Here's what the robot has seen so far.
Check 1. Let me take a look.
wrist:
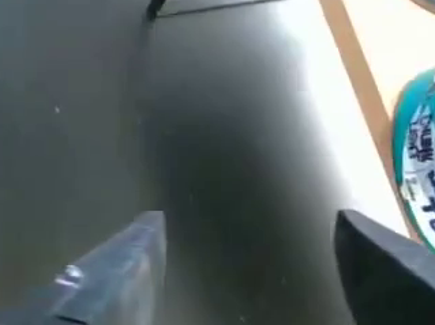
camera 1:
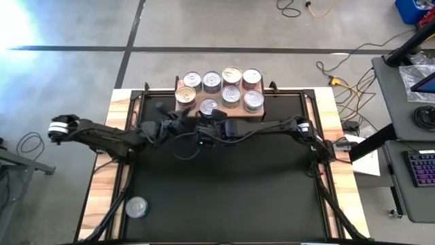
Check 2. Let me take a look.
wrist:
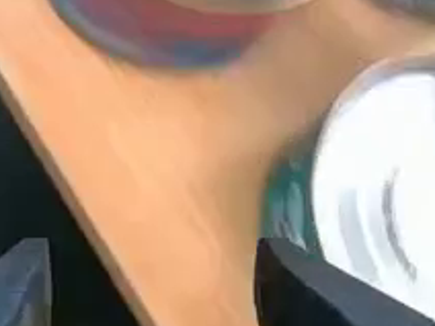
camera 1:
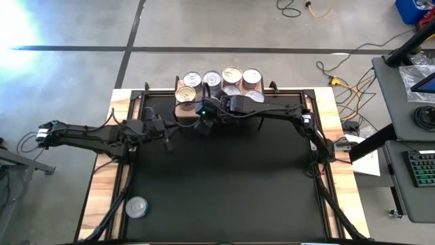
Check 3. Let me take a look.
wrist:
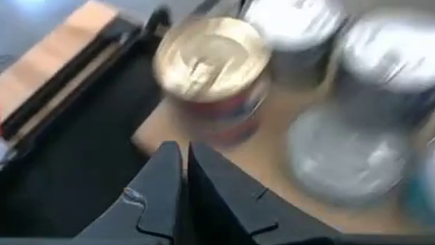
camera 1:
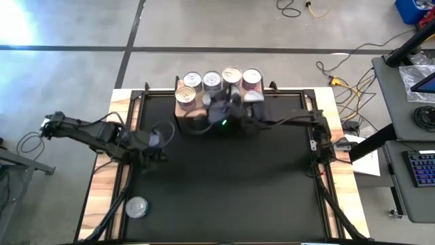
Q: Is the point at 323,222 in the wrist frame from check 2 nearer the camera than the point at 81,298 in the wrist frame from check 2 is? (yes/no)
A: yes
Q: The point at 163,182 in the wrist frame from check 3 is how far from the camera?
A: 7.9 cm.
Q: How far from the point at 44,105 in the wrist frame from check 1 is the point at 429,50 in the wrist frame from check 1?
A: 20.4 cm or so.
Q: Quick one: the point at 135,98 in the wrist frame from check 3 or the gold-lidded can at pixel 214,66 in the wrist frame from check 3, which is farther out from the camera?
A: The point at 135,98 in the wrist frame from check 3 is further away.
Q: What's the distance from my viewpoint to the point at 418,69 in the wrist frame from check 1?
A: Depth: 17.9 cm.
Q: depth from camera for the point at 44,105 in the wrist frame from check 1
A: About 25.9 cm from the camera.
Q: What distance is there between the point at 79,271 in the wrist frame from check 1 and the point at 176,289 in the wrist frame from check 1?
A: Best guess: 20.6 cm.
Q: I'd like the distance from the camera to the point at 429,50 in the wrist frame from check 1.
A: Approximately 18.3 cm.
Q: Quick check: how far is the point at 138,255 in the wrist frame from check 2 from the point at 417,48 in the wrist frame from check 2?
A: I get 11.7 cm.
